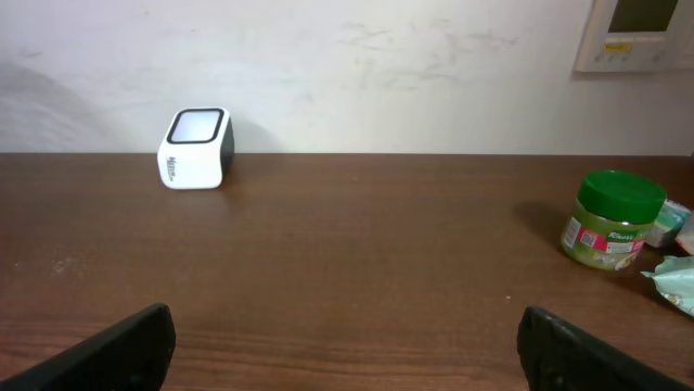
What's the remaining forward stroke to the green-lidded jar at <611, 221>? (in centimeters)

21.8

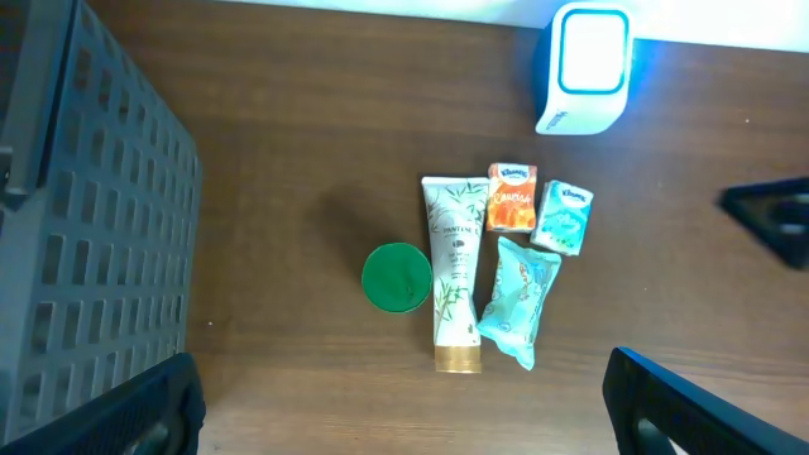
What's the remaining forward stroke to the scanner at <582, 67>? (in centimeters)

39.8

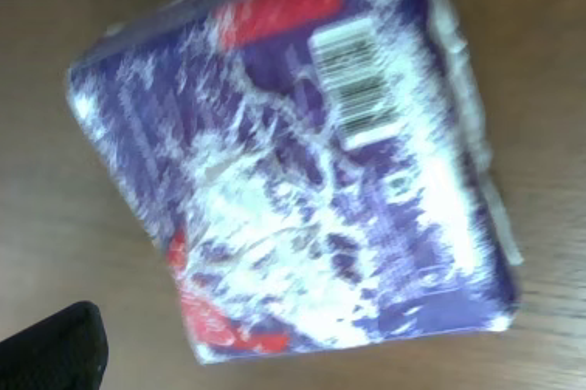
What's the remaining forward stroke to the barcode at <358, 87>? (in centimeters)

5.7

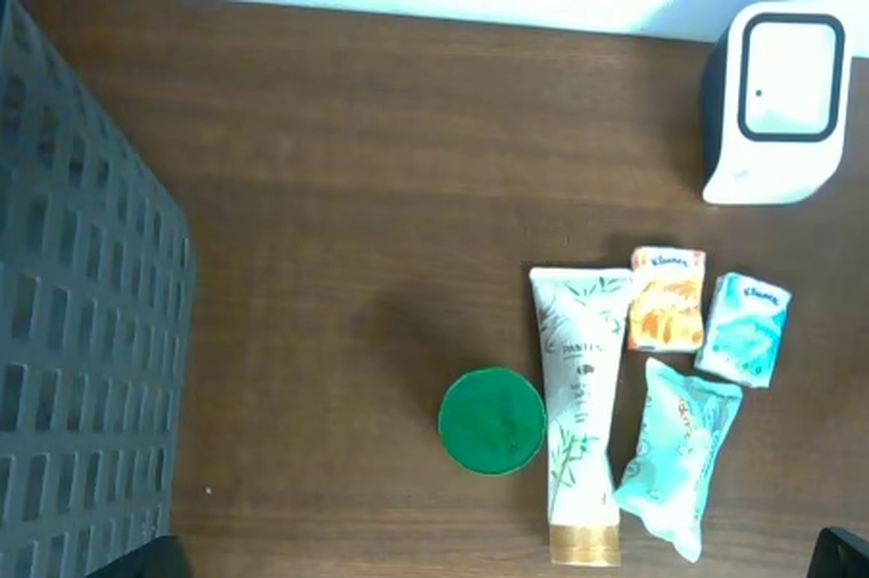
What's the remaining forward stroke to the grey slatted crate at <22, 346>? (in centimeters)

15.7

